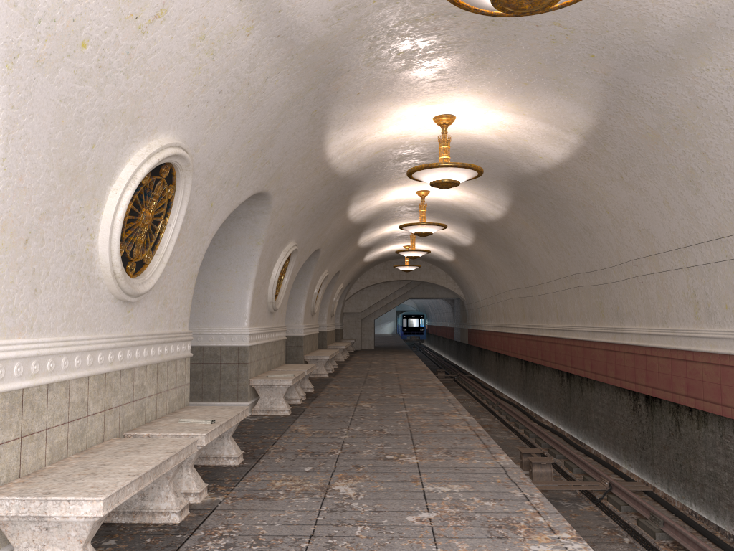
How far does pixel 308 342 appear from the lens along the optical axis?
15923 mm

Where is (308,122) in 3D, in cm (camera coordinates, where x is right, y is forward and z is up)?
(-63, 682, 164)

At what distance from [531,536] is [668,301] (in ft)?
17.2

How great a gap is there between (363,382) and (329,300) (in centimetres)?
736

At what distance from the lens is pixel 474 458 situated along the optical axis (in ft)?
20.1

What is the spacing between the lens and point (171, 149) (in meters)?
4.48

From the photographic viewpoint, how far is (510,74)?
6826mm

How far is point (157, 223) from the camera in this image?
5.19m

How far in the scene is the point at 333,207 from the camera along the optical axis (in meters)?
11.5

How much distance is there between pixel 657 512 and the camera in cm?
708

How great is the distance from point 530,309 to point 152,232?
12.5 m

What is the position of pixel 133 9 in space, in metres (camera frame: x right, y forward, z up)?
(-1.23, 3.35, 1.40)

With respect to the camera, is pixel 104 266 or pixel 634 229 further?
pixel 634 229

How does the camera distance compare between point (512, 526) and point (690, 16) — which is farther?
point (690, 16)

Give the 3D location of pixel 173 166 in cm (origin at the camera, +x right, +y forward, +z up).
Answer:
(-145, 478, 82)

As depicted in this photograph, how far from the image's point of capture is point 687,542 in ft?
21.0

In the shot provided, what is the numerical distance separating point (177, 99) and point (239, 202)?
8.32 feet

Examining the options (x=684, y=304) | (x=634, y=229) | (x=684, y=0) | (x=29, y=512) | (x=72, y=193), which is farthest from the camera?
(x=634, y=229)

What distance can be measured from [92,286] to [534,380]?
13.6m

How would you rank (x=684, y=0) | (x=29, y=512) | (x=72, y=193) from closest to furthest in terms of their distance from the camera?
(x=29, y=512)
(x=72, y=193)
(x=684, y=0)

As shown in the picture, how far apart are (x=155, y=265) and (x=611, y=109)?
4.88 m

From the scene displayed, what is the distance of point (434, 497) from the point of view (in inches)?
188

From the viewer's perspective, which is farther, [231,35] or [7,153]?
[231,35]
